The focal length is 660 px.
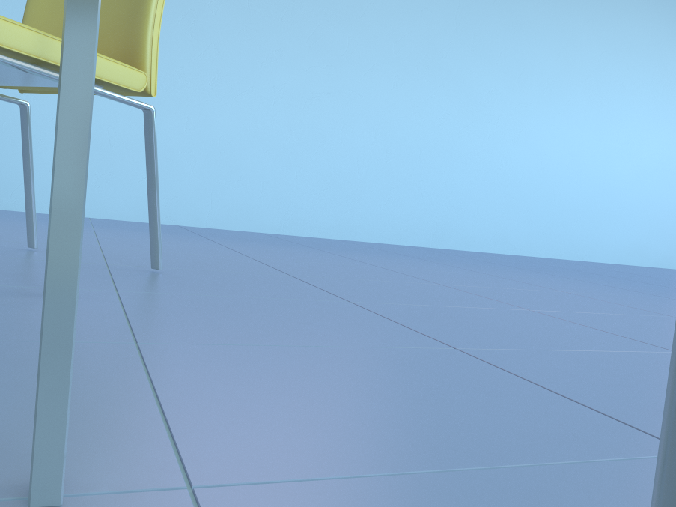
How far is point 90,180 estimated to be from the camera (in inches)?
118

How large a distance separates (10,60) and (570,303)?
121 cm

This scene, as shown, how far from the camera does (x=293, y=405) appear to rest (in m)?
0.54

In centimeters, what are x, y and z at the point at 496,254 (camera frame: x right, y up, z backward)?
(85, -1, -353)

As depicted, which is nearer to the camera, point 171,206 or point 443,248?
point 171,206

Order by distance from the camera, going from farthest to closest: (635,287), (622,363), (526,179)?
(526,179), (635,287), (622,363)

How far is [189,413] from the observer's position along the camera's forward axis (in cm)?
49

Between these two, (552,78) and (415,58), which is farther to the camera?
(552,78)

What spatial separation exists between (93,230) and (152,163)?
1.14m

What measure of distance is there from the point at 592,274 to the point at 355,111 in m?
1.41

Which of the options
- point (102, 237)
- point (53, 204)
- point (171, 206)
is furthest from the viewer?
point (171, 206)

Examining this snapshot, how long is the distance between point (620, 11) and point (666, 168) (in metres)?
0.99

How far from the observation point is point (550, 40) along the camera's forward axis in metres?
3.74

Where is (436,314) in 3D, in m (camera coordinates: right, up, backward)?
(0.17, -0.10, -1.11)

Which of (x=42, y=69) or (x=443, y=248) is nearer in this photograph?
(x=42, y=69)

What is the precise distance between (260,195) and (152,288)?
86.6 inches

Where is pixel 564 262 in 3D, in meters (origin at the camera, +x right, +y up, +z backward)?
(1.19, -0.05, -3.48)

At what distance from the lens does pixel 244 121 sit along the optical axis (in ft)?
10.5

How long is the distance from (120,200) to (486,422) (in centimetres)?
278

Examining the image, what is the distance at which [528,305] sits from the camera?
1392 mm

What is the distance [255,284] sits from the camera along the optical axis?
4.18 ft

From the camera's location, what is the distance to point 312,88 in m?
3.28

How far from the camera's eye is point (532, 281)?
203 cm
